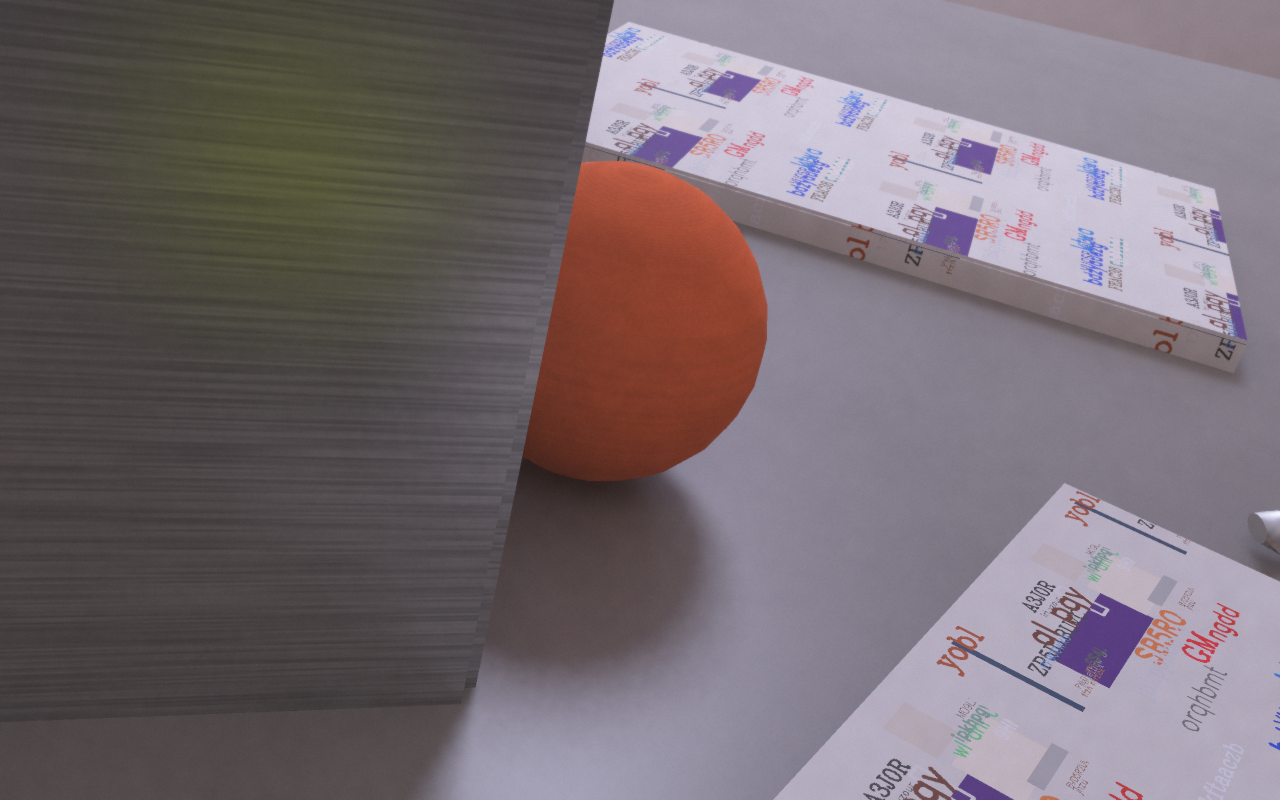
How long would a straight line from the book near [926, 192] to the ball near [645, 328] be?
22.4 centimeters

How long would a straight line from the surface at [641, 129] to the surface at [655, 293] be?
20.6 centimeters

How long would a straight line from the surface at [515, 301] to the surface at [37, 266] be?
5.4 centimeters

